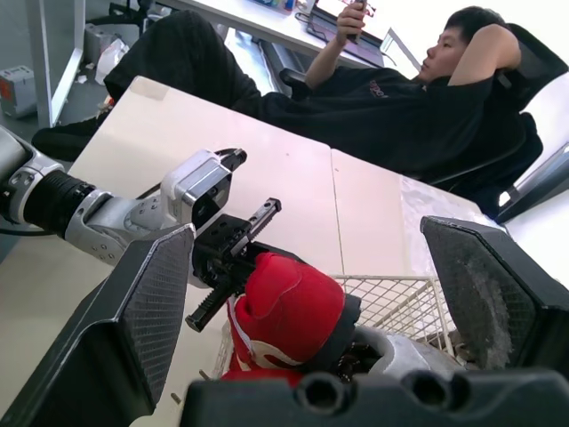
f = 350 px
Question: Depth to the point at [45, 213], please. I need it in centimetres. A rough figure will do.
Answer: 31 cm

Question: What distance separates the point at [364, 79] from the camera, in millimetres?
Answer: 1019 mm

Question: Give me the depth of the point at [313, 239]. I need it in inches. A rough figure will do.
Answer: 20 in

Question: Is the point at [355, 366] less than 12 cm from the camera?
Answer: no

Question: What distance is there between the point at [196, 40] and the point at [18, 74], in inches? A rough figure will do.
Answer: 30 in

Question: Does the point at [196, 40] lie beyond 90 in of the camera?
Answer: no

